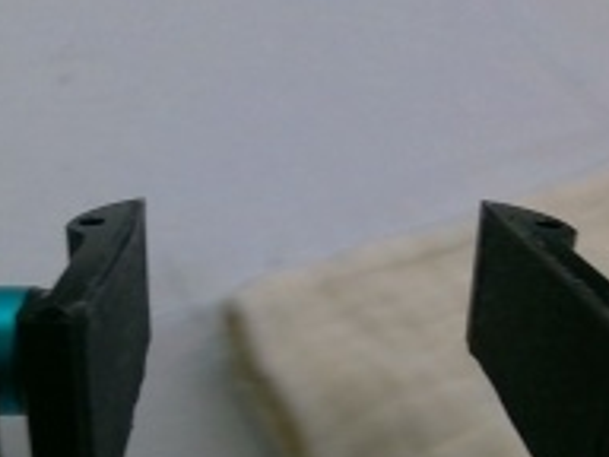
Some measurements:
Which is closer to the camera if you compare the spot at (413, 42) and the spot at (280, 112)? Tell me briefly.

The spot at (280, 112) is nearer the lens.

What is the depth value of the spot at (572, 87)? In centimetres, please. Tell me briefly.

It's 22.3 cm away.

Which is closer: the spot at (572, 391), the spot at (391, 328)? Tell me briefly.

The spot at (572, 391) is closer.

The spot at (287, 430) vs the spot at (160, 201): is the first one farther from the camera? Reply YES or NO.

NO

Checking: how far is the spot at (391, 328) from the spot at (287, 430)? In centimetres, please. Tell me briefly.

The distance is about 3.4 cm.

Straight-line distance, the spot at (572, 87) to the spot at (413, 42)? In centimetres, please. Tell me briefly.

That's roughly 5.2 cm.

